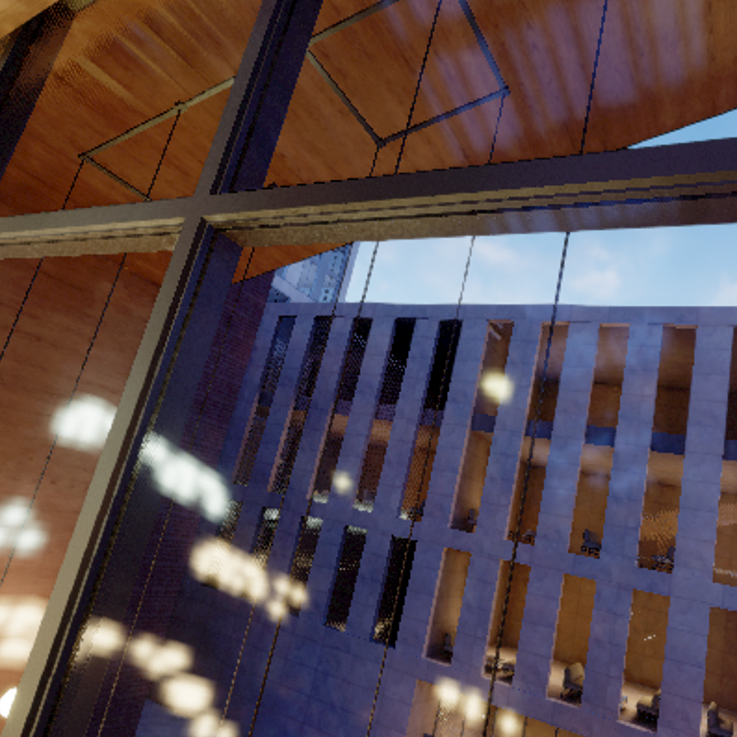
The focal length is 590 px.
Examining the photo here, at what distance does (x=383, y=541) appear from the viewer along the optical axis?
20.5 metres

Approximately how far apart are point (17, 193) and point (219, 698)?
21235 mm

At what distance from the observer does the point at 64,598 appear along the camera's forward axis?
1.83 metres

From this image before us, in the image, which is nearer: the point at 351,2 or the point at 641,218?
the point at 641,218

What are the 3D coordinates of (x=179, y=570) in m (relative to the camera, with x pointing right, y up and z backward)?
(-5.13, -5.65, -17.41)

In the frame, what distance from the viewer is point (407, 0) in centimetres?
364

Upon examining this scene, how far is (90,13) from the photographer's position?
12.6 ft

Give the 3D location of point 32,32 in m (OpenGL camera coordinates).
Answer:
(-1.83, 1.86, -3.60)

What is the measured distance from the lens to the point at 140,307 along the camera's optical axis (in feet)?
21.6

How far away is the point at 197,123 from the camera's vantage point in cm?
461

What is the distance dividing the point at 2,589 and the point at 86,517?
4.69 metres

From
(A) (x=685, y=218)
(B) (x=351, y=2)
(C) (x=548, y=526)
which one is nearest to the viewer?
(A) (x=685, y=218)

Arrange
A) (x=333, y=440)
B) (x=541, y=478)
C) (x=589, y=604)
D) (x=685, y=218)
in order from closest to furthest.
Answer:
(x=685, y=218), (x=589, y=604), (x=541, y=478), (x=333, y=440)

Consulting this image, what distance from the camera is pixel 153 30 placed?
3925 mm

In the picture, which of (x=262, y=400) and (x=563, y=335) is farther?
(x=262, y=400)

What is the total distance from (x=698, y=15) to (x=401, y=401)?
18.7 metres

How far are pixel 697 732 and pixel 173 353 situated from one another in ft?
57.2

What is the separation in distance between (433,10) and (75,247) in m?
2.55

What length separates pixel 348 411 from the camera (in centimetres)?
2356

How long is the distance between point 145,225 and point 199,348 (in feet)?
1.79

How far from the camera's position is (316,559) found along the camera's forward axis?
21.7m

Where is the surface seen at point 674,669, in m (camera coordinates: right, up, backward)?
(8.06, -7.91, -14.56)

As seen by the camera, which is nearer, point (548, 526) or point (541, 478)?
point (548, 526)
